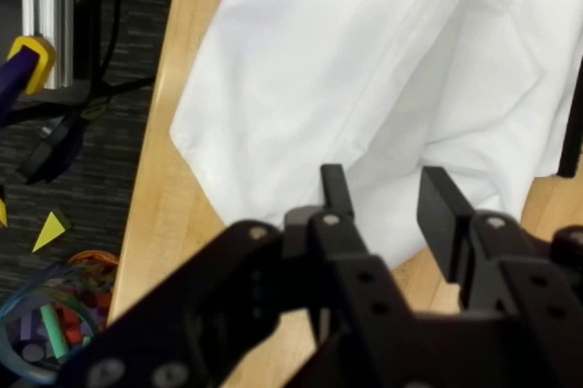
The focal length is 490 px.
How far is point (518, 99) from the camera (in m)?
0.335
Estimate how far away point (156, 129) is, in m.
0.397
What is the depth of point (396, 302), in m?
0.089
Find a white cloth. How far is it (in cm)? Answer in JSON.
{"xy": [355, 52], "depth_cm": 35.5}
